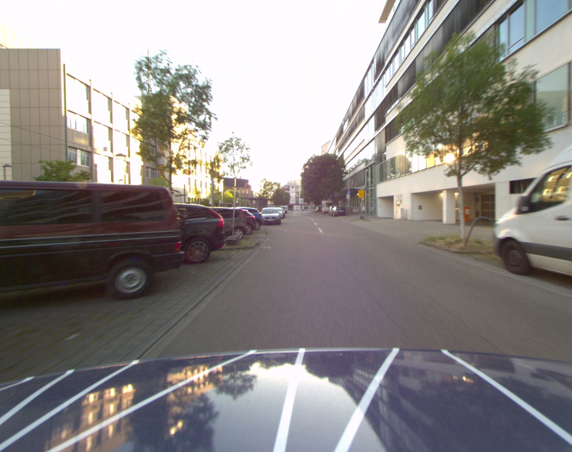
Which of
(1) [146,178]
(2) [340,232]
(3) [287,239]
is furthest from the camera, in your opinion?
(1) [146,178]

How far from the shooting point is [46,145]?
36.0 meters

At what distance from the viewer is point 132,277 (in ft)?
15.8

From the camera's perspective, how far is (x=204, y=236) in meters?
7.84

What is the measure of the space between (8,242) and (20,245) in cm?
12

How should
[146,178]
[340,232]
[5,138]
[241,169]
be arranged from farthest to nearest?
[146,178] → [5,138] → [241,169] → [340,232]

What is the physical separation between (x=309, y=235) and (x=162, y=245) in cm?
1066

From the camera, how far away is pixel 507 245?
18.3 ft

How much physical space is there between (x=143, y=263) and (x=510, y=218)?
712 centimetres

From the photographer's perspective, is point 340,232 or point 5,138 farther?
point 5,138

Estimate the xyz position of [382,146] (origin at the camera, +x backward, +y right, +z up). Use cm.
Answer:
(-3021, 1106, 903)

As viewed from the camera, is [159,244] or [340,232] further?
[340,232]

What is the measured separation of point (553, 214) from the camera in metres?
4.37

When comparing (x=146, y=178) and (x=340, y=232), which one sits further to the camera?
(x=146, y=178)

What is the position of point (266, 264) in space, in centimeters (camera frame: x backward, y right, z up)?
(-846, -55, -114)

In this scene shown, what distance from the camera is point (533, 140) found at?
718 centimetres

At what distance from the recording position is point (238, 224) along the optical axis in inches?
514

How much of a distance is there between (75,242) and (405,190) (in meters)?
24.8

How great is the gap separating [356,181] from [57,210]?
4481 cm

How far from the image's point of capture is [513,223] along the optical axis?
5325 mm

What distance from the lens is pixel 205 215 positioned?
809 centimetres

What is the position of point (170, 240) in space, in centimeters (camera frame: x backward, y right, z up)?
(-510, -202, -25)

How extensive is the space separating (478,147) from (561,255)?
4.65 metres
